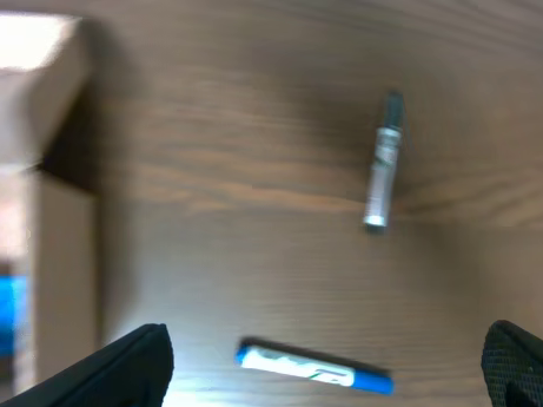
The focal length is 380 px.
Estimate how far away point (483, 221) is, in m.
0.389
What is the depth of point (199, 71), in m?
0.345
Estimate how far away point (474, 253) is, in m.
0.382
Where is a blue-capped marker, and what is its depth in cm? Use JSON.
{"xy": [258, 358], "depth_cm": 31.2}
